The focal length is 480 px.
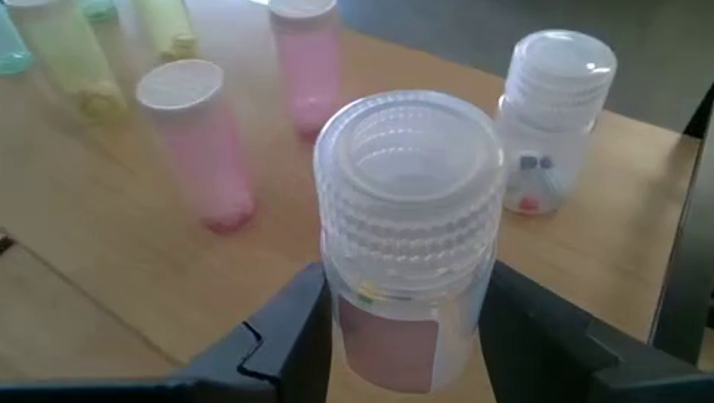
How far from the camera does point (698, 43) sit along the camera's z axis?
1.890 meters

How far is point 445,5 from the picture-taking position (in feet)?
7.448

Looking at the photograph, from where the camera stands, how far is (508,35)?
2059mm

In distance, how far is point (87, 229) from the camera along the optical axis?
0.190 m

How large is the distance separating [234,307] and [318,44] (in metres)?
0.102

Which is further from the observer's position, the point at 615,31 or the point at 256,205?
the point at 615,31

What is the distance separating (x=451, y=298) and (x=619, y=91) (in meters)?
1.912

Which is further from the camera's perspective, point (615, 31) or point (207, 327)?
point (615, 31)

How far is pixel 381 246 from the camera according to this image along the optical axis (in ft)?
0.249

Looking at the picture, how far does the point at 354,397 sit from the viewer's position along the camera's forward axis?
14.2 centimetres

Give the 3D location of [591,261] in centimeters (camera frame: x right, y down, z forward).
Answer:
(8.5, 2.2, 17.1)

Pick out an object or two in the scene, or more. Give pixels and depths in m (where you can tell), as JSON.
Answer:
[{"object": "pink bottles", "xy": [209, 139], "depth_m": 0.152}, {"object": "clear ribbed-cap bottle", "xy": [408, 227]}]

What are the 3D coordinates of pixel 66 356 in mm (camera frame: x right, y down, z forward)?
(-190, 102, 310)

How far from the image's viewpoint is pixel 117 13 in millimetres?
311

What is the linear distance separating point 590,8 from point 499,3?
40.3 centimetres

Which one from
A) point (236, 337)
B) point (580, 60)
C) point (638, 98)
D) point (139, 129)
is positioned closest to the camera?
point (236, 337)

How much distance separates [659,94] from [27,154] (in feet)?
6.379

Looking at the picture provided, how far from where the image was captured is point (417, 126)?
0.263ft
